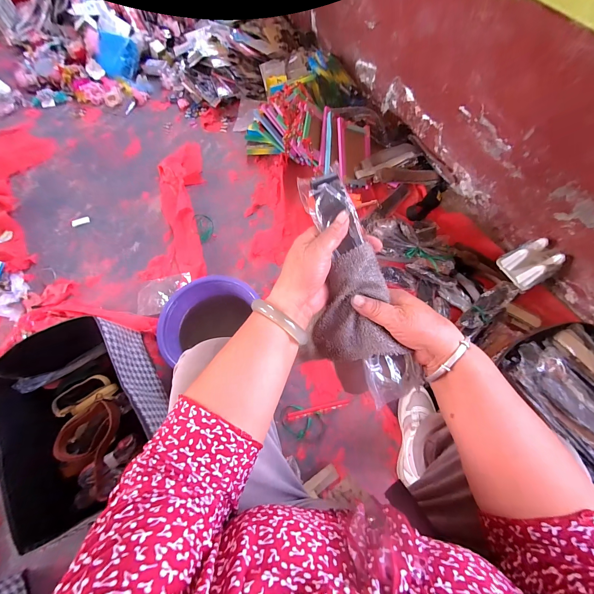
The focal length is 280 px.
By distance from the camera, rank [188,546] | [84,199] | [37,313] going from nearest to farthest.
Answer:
[188,546] < [37,313] < [84,199]

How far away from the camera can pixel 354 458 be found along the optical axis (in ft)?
2.406

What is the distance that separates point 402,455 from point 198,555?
25.66 inches

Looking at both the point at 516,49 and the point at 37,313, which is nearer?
the point at 516,49

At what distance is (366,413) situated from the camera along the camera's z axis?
764mm

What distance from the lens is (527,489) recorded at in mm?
246

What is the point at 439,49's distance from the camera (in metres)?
0.873

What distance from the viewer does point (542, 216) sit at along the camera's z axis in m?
0.829

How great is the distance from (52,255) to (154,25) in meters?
1.334

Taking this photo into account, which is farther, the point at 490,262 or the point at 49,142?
the point at 49,142

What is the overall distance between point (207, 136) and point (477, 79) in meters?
1.023

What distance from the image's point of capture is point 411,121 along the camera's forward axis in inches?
43.28

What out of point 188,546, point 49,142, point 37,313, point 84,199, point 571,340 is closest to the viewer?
point 188,546

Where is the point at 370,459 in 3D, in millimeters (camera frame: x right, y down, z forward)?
(194, 429, 730)

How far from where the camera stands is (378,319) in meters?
0.303

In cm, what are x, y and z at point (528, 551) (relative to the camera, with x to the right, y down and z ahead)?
(20.2, 22.2, 24.1)

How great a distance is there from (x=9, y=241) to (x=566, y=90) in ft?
5.748

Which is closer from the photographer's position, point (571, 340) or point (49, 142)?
point (571, 340)

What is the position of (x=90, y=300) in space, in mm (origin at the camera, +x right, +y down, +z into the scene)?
(-684, 13, 918)

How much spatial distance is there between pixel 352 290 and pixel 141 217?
3.397 feet

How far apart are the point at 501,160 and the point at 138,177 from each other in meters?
1.308

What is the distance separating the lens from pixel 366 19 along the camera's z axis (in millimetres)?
1077

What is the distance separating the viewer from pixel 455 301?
34.49 inches
